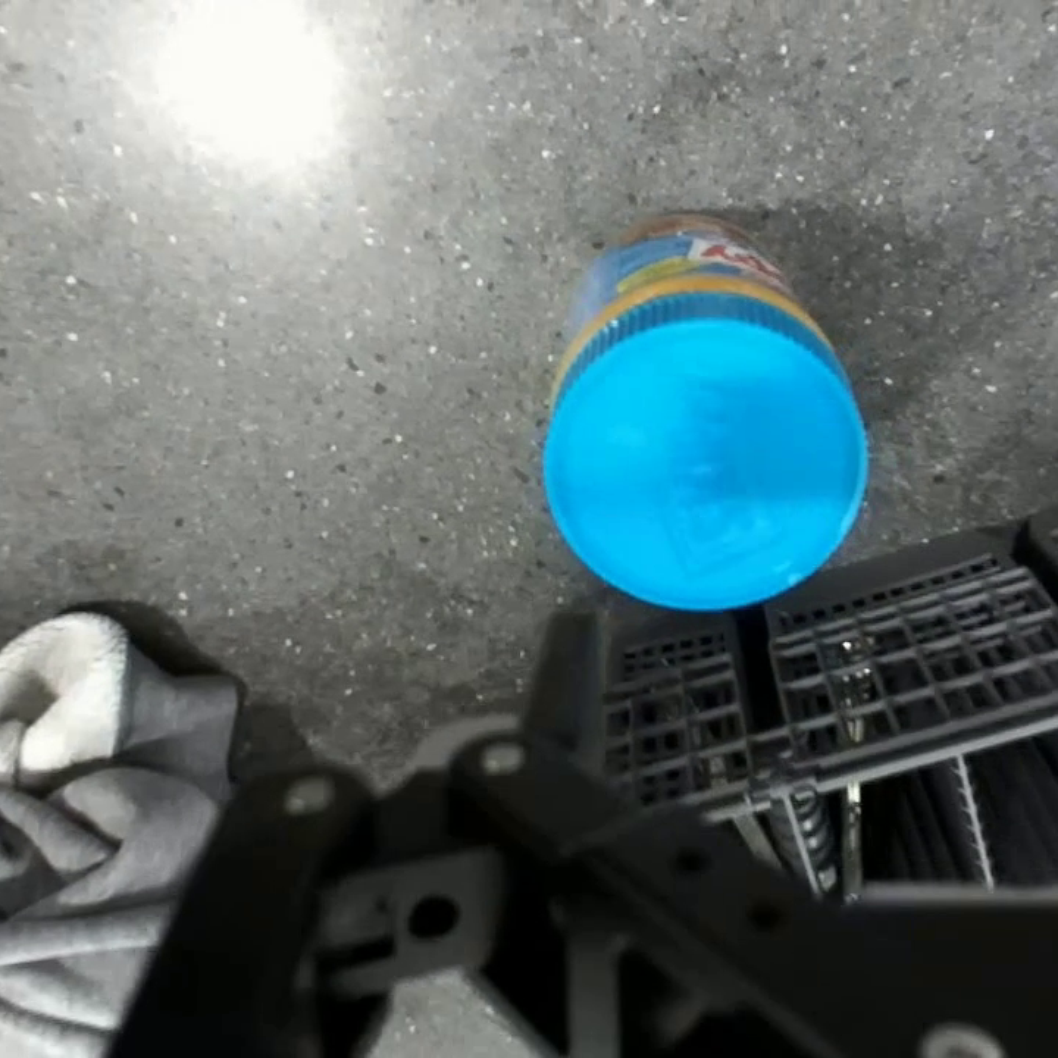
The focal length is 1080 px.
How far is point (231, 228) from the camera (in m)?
0.332
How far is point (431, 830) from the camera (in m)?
0.112
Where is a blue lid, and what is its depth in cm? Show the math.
Position in the image: (706, 438)
Edges: (545, 451), (866, 451)
Apparent size = 866 - 545 = 321 px
Actual size ≈ 6.8 cm
Depth = focal length * actual size / apparent size = 1080 * 6.8 / 321 = 22.9 cm
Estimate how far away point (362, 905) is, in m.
0.108
